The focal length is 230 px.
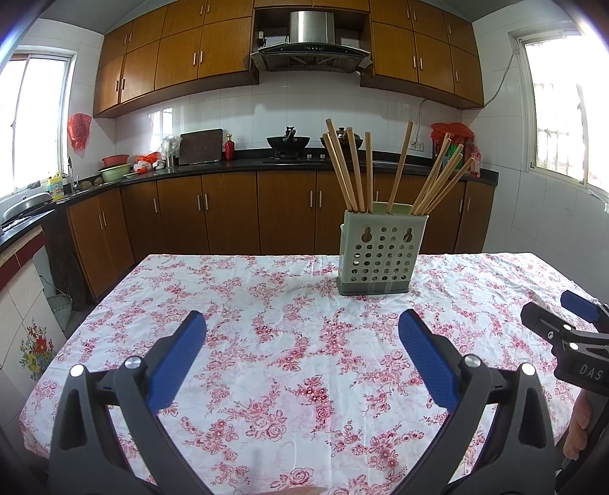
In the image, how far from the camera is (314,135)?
1785mm

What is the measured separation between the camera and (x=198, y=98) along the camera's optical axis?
1.605 m

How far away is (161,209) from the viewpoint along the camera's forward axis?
143.5 cm

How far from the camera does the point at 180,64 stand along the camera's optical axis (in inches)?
46.08

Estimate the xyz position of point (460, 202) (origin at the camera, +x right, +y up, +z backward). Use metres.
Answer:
(1.190, 0.351, -1.459)

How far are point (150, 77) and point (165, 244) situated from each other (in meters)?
1.395

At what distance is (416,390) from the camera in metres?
0.198

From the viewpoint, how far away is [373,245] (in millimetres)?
334

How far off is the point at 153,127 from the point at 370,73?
1.971 meters

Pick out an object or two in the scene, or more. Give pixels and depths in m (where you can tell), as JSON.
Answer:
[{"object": "floral tablecloth", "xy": [289, 381], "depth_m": 0.221}, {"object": "windows", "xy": [563, 110]}, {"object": "perforated green holder", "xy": [381, 253], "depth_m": 0.341}]

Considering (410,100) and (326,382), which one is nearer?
(326,382)

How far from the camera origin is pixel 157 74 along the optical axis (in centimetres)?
117.5

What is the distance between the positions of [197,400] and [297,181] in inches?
53.16

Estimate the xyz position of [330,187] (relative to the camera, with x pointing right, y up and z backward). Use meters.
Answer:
(0.174, 0.385, -1.425)

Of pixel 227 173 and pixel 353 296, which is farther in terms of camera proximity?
pixel 227 173

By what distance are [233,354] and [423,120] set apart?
2295mm

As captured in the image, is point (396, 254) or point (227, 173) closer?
point (396, 254)

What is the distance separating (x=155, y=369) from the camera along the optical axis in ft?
0.201
